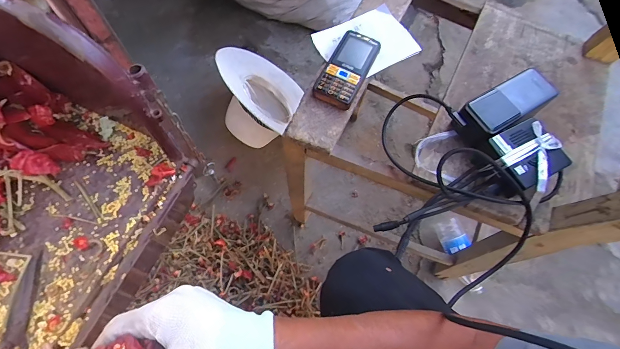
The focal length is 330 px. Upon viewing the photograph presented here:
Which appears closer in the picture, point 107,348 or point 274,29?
point 107,348

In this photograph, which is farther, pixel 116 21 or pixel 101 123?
pixel 116 21

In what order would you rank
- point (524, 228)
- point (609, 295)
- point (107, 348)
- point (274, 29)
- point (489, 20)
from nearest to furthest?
point (107, 348) → point (524, 228) → point (489, 20) → point (609, 295) → point (274, 29)

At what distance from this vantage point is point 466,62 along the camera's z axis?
49.7 cm

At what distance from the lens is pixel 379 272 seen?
379 mm

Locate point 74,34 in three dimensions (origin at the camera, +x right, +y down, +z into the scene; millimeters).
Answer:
(-208, -123, 292)

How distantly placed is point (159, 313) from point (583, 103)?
1.852 ft

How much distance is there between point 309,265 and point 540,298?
54.5 cm

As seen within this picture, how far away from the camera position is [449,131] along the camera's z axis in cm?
44.0

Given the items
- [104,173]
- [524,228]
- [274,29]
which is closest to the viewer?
[524,228]

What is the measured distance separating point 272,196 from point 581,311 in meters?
0.77

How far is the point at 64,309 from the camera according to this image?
0.39 m

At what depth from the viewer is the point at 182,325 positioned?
0.25 meters

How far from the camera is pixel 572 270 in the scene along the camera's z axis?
78.3 cm

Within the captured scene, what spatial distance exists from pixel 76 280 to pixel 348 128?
70.7 centimetres

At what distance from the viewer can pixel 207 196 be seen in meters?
0.87

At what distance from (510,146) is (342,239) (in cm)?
49.7

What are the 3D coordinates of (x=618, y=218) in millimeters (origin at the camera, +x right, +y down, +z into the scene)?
(306, 44, 328)

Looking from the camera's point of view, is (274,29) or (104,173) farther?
(274,29)

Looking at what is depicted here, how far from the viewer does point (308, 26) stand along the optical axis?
3.437ft

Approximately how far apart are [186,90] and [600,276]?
1.14m

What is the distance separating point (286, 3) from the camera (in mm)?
1015

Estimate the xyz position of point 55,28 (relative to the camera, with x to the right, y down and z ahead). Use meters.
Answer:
(-0.219, -0.125, 0.283)
